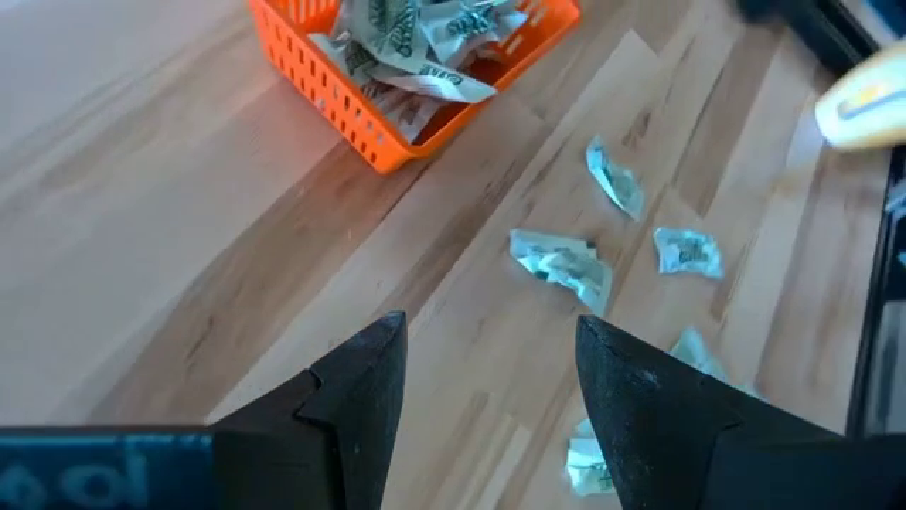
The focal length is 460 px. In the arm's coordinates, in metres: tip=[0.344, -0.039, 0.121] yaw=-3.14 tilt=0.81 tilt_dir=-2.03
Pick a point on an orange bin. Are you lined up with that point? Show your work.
Orange bin: pixel (300, 57)
Spot straight below the gripper: (368, 384)
Offset right in the image ≈ -0.052 m
Offset up in the image ≈ 0.136 m
Image right, in the arm's axes = (cos(yaw), sin(yaw)) = (cos(-3.14), sin(-3.14)) = (-1.000, -0.002)
Image up, in the arm's axes = (-sin(yaw), cos(yaw)) = (0.002, -1.000)
Move = offset right · image right + offset up · image up = -0.052 · (-1.000, -0.002) + 0.136 · (0.002, -1.000) = (0.052, -0.136) m
Target = tip + move = (0.344, -0.039) + (0.052, -0.136) = (0.396, -0.175) m
Length of the move = √(0.052² + (-0.136)²) = 0.146 m
Lined up (within 0.02 m)? 0.146 ≥ 0.02, so no
